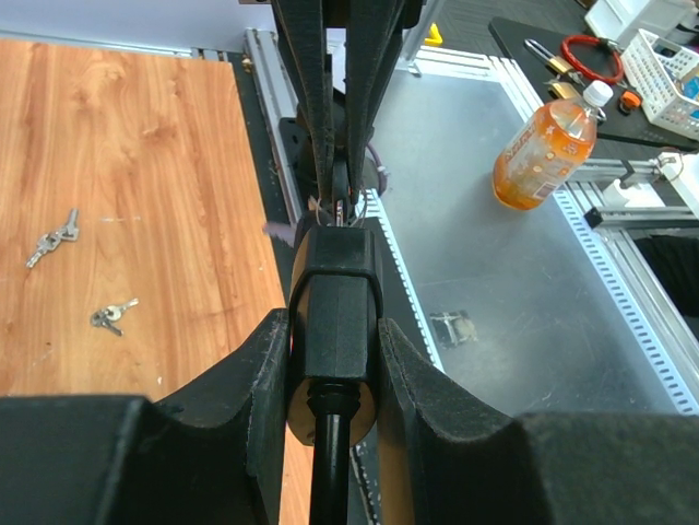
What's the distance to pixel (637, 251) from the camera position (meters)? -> about 0.800 meters
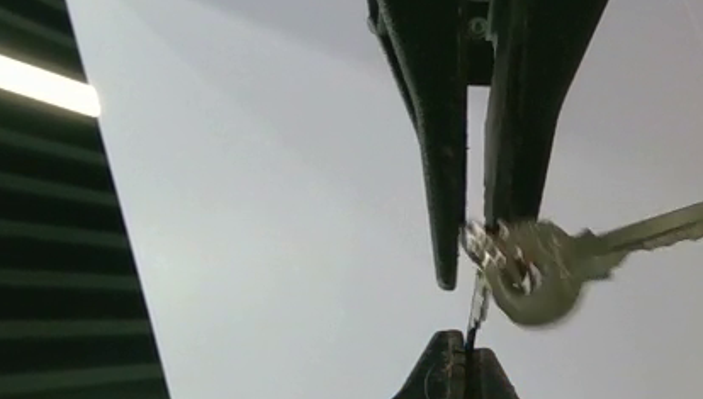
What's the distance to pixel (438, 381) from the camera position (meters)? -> about 0.113 meters
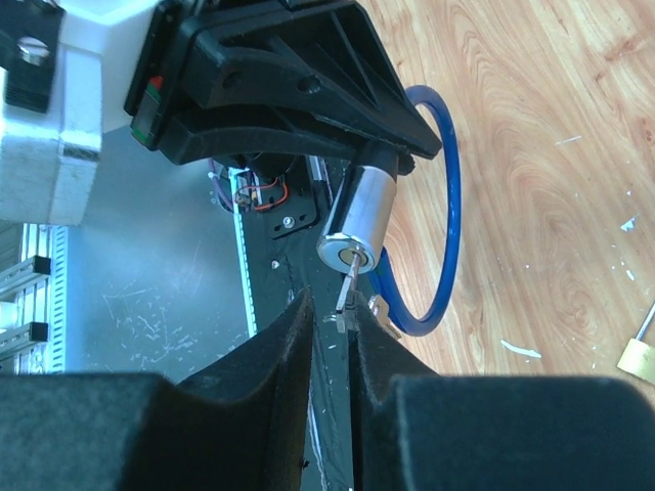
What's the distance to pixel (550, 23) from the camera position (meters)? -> about 0.427 meters
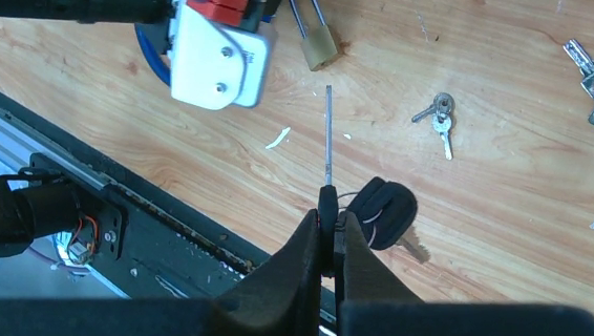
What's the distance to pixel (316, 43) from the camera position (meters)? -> about 0.356 meters
